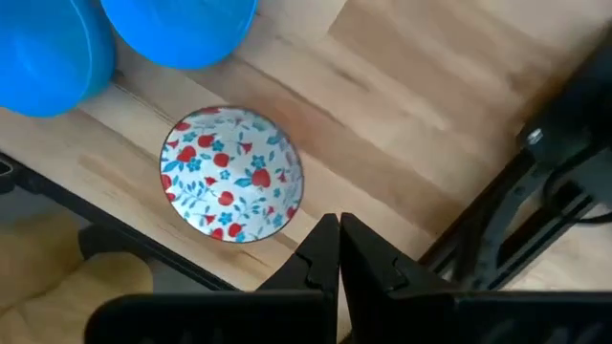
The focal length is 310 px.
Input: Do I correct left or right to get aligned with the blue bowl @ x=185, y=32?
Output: I'm going with left.
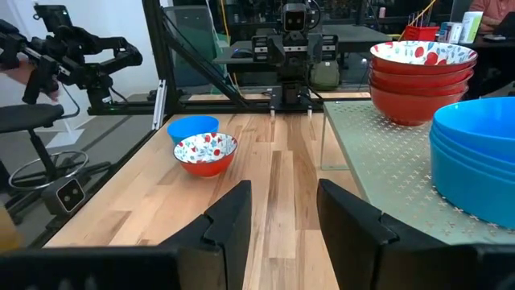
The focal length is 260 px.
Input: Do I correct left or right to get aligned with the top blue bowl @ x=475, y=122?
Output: I'm going with right.
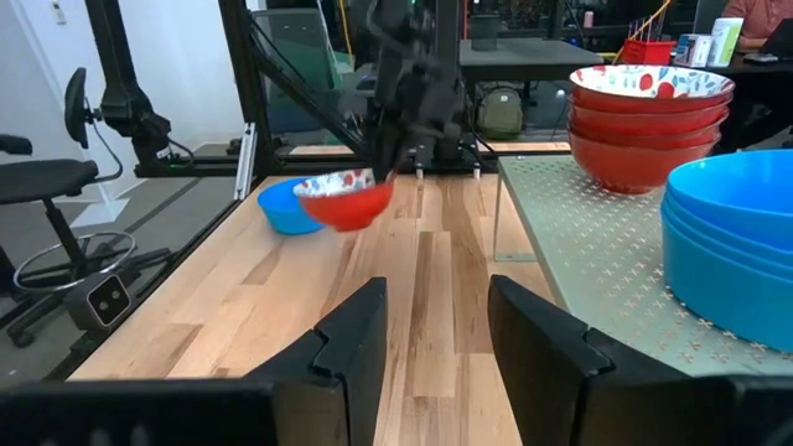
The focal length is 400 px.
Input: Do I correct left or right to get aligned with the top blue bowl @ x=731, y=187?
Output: I'm going with right.
